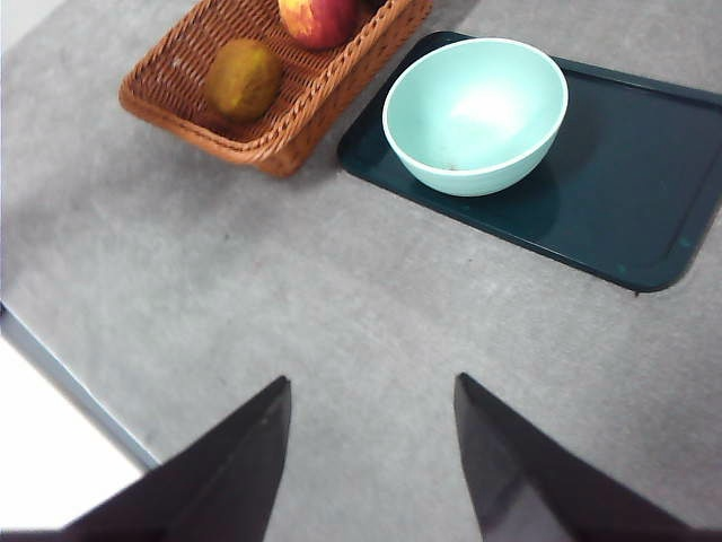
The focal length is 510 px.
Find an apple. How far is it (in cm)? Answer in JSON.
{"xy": [319, 17], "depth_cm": 43.2}
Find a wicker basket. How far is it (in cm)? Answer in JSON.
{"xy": [271, 136], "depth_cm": 36.6}
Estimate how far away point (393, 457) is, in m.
0.301
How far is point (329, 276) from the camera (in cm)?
37.2
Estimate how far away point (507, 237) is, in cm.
34.8
